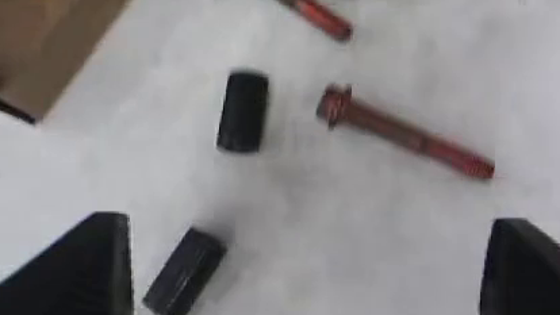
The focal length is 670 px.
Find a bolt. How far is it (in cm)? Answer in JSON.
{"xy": [337, 107], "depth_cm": 27.2}
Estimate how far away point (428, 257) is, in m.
0.26
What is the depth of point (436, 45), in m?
0.29
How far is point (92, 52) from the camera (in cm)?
30.8
